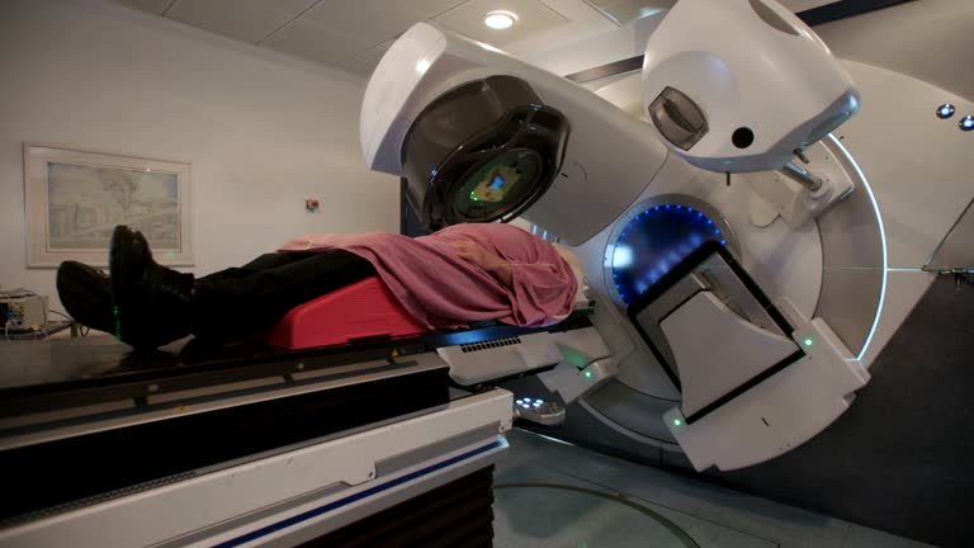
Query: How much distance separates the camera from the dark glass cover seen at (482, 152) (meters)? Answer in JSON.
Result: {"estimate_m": 2.10}
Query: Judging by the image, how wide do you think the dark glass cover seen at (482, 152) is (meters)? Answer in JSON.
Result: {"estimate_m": 0.61}
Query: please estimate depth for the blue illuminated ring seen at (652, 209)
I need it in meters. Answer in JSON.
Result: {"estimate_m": 2.89}
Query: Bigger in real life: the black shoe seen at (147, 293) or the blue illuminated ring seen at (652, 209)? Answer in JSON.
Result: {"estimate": "blue illuminated ring"}
